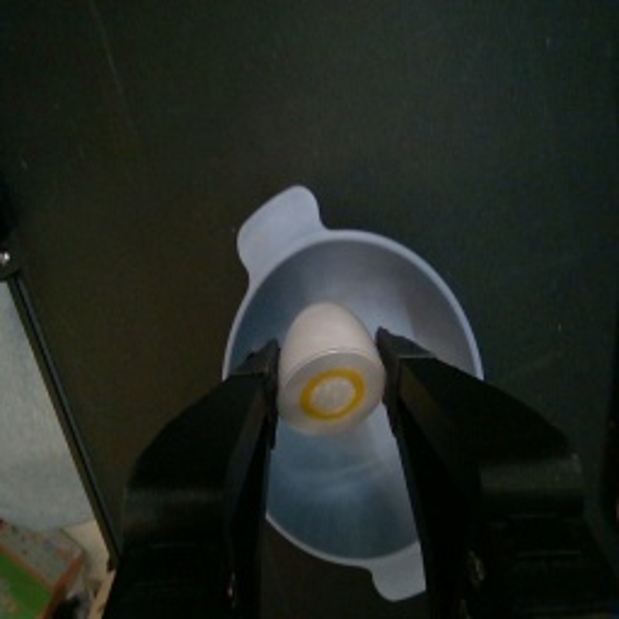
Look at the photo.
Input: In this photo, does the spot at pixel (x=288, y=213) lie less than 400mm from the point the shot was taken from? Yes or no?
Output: yes
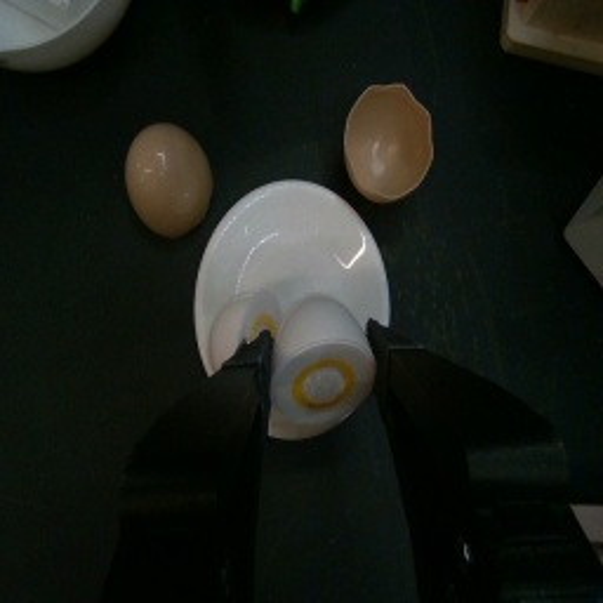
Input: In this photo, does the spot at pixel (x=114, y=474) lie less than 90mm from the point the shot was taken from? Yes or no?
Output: no
